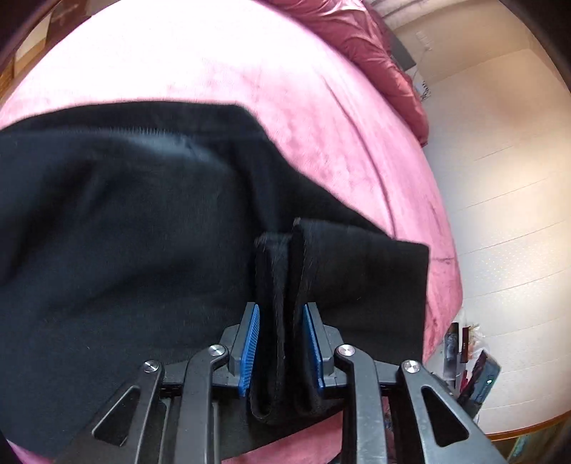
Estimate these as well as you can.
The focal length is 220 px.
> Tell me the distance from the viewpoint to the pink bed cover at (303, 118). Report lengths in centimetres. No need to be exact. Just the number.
29
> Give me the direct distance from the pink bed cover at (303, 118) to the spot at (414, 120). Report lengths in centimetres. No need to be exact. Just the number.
132
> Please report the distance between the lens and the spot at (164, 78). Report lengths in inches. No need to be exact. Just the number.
6
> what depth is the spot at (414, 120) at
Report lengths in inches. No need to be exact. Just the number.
42
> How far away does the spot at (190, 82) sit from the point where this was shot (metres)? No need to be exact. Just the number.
0.18
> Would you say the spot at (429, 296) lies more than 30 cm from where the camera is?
Yep.
